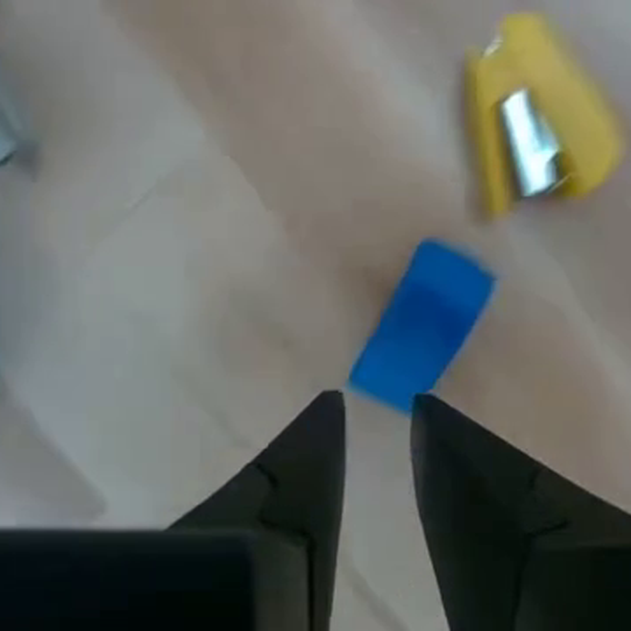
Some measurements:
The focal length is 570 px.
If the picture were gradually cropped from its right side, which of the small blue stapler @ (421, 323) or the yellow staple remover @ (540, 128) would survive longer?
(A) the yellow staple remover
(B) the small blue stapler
B
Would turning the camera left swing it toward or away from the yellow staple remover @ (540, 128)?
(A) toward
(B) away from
B
